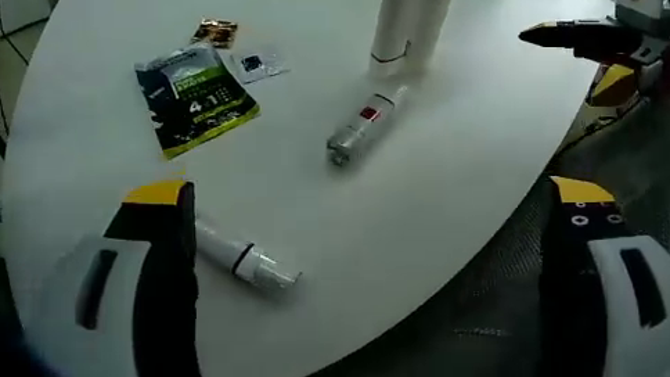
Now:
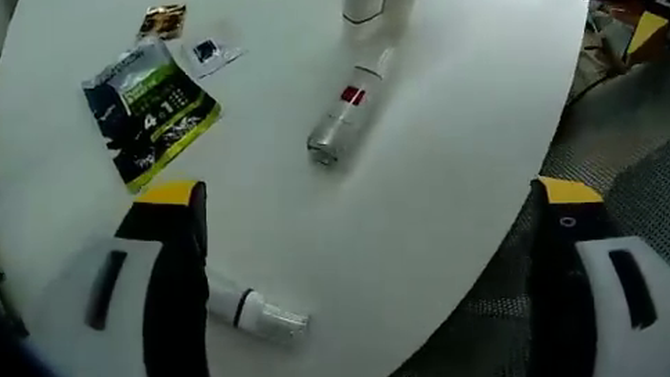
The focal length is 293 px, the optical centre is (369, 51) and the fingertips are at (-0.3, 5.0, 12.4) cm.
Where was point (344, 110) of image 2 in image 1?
[363, 124]
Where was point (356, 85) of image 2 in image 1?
[374, 107]
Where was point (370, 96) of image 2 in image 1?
[384, 117]
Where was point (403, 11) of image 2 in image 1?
[423, 57]
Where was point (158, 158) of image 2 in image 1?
[196, 137]
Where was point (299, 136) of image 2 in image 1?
[321, 138]
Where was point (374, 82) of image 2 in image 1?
[388, 107]
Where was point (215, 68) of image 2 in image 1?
[258, 78]
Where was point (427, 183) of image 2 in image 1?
[423, 191]
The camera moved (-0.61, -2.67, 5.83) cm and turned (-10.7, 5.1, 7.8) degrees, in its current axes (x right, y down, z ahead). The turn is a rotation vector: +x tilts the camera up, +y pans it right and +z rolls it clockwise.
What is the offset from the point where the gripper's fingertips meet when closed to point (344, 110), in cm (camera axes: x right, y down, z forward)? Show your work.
Same point in image 1: (363, 124)
Lens distortion: small
Without the rotation = (363, 124) rotated by (10.7, -5.1, -7.8) degrees = (343, 70)
Parallax in y = 70 − 110 = -40 px
Pixels from centre = 70 − 51 = 19 px
Depth = (focal length × move down − pixels from centre × move ahead) / parallax = (293 × (-2.67) − 19 × 5.83) / (-40) = (-782.31 − 110.77) / (-40) = -893.08 / (-40) = 22.3 cm
Right of the camera = (x − centre x) × depth / focal length = (344 − 369) × 22.3 / 293 = -1.9 cm
Down from the camera = (y − centre y) × depth / focal length = (110 − 51) × 22.3 / 293 = 4.5 cm
From the fingertips = (right, down, depth) − fingertips = (-1.9, 4.5, 22.3) − (-0.3, 5.0, 12.4) = (-1.6, -0.5, 9.9) cm
If I closed now, would that point be between the fingertips? no
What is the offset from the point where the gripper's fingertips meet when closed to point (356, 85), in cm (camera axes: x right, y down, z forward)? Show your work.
Same point in image 1: (374, 107)
Lens distortion: small
Without the rotation = (374, 107) rotated by (10.7, -5.1, -7.8) degrees = (352, 52)
Parallax in y = 52 − 85 = -33 px
Pixels from centre = 52 − 51 = 1 px
Depth = (focal length × move down − pixels from centre × move ahead) / parallax = (293 × (-2.67) − 1 × 5.83) / (-33) = (-782.31 − 5.83) / (-33) = -788.14 / (-33) = 23.9 cm
Right of the camera = (x − centre x) × depth / focal length = (356 − 369) × 23.9 / 293 = -1.1 cm
Down from the camera = (y − centre y) × depth / focal length = (85 − 51) × 23.9 / 293 = 2.8 cm
From the fingertips = (right, down, depth) − fingertips = (-1.1, 2.8, 23.9) − (-0.3, 5.0, 12.4) = (-0.8, -2.2, 11.5) cm
If I closed now, would that point be between the fingertips? no
